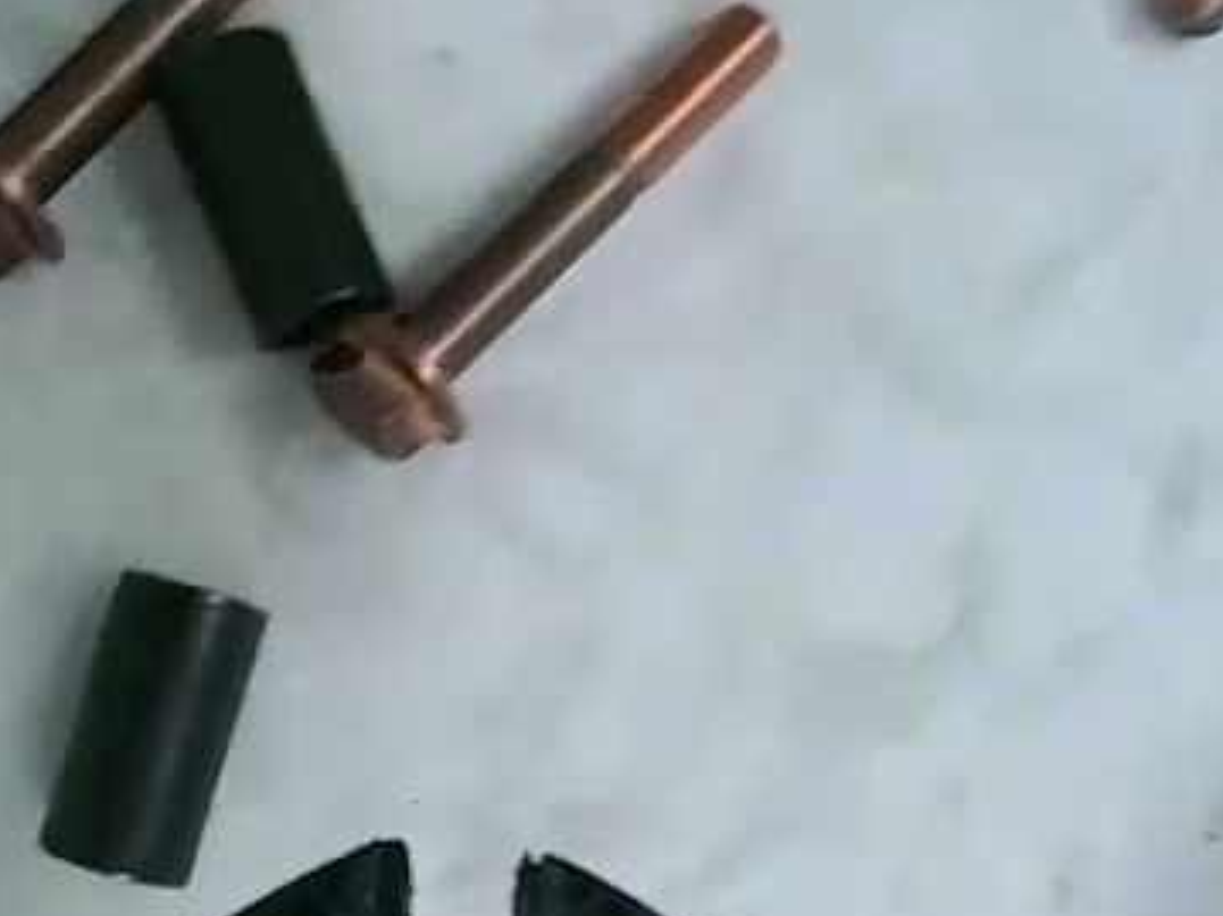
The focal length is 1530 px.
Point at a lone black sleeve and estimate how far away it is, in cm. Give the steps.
Position in the image: (158, 723)
Endpoints: (109, 872), (195, 588)
Apparent span = √((195 − 109)² + (872 − 588)²) = 297 px
Actual span ≈ 3.2 cm
Distance from the camera = focal length × actual span ÷ apparent span = 1530 × 3.2 ÷ 297 = 16.5 cm
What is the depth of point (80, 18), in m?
0.186
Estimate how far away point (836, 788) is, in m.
0.188
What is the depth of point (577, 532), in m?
0.187
